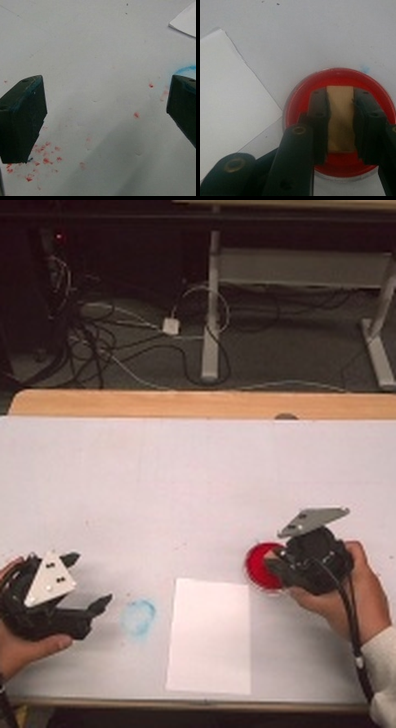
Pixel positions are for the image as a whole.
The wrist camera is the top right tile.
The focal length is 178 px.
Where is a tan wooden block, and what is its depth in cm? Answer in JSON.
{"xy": [340, 118], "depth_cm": 9.6}
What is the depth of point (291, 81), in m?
0.146
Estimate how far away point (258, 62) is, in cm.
15.2
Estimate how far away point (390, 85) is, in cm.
14.7
